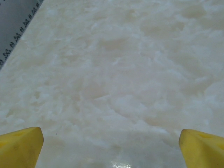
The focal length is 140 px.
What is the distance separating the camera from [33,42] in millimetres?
288

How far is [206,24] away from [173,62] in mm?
93

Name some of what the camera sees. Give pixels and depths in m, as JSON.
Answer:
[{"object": "wall strip", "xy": [15, 21], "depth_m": 0.357}]

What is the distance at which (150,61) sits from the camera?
20.4 centimetres

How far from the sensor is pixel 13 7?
351 mm

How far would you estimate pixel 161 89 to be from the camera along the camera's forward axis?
0.179m

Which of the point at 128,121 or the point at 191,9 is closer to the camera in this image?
the point at 128,121

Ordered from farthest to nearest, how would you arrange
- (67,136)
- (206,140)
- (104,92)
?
(104,92)
(67,136)
(206,140)

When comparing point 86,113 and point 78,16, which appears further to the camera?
point 78,16

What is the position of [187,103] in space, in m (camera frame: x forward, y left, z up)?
(0.163, -0.092, -0.023)

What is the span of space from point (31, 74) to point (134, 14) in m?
0.223

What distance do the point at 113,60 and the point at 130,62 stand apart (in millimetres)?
28

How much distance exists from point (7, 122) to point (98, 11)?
0.267 m

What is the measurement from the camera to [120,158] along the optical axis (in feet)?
0.493

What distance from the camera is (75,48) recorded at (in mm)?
252

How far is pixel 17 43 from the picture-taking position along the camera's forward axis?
302 mm

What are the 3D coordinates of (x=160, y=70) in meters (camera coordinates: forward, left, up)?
(0.193, -0.071, 0.021)

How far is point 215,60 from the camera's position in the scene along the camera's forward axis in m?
0.184
